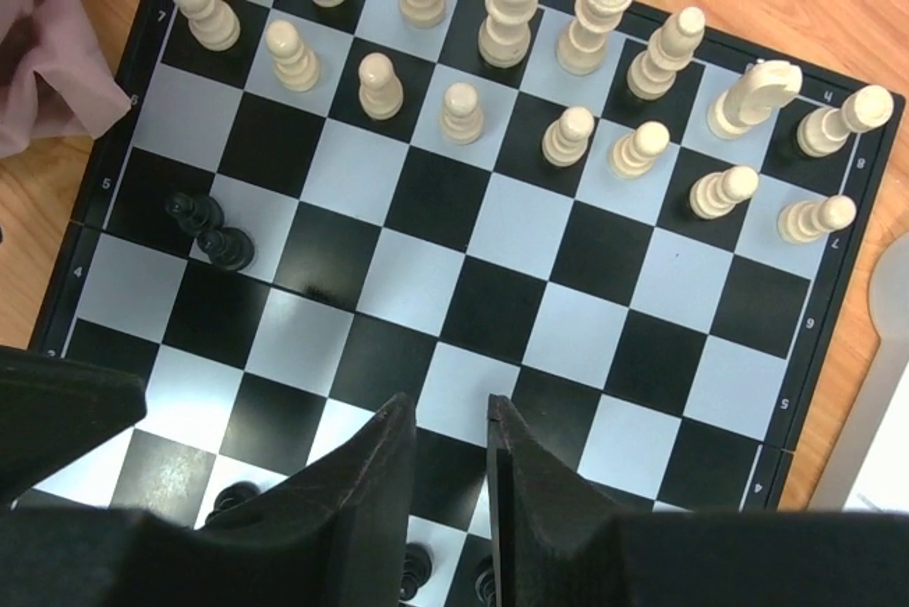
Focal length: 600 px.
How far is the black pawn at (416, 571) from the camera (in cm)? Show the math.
Physical size ≈ 1.8 cm
Edge pixels: (412, 598), (421, 545)
Size in the image = √((421 - 412)² + (598 - 545)²) = 54 px
Depth = focal length · physical size / size in the image = 600 · 1.8 / 54 = 20.0 cm
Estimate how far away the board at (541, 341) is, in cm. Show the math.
Physical size ≈ 27.9 cm
Edge pixels: (80, 193), (801, 425)
Size in the image = √((801 - 80)² + (425 - 193)²) = 757 px
Depth = focal length · physical size / size in the image = 600 · 27.9 / 757 = 22.1 cm
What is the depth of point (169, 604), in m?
0.04
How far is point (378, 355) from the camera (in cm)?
21.8
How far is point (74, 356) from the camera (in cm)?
21.4
